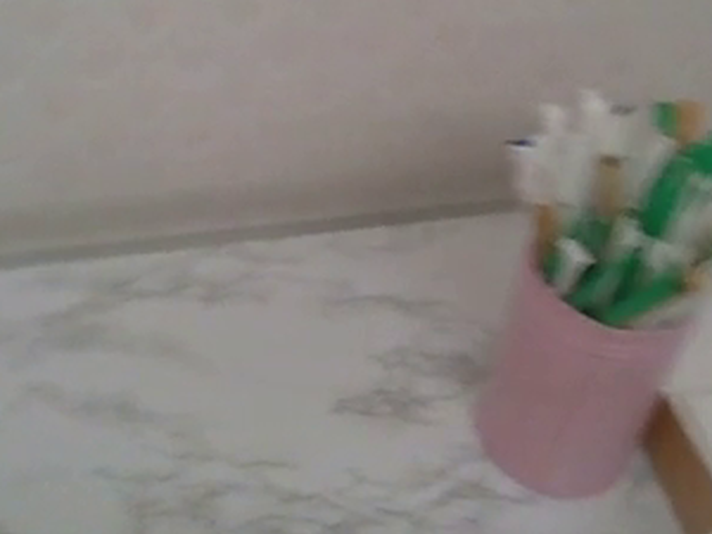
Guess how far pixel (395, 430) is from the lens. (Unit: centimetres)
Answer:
61.9 cm
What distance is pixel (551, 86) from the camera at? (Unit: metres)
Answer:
0.743 m
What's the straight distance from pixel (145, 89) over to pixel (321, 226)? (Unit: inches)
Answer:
7.5 in
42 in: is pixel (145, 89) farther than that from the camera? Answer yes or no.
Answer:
No
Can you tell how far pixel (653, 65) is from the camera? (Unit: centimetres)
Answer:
76.0 cm
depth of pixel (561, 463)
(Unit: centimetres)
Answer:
57.5 cm
